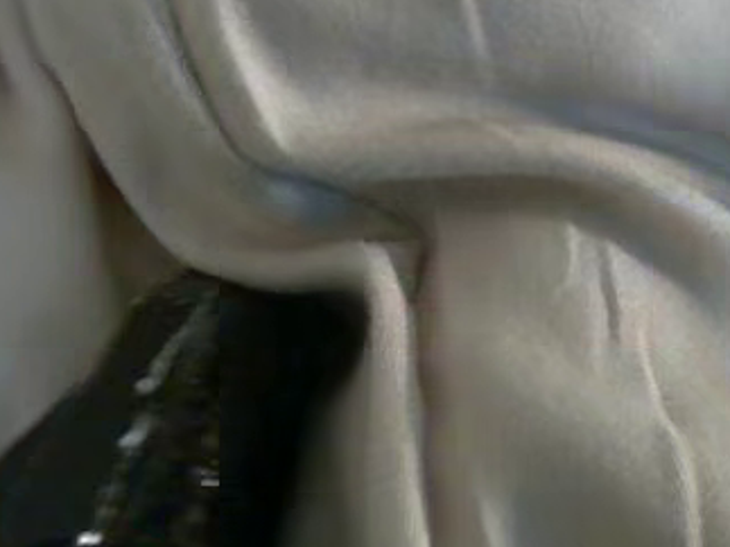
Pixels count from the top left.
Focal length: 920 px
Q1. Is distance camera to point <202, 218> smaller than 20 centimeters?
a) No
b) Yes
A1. b

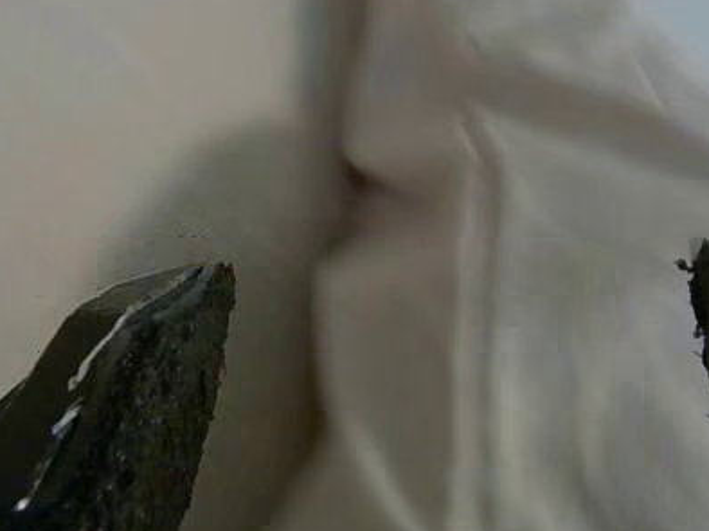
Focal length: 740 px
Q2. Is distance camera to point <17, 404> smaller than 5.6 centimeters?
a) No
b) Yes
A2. a

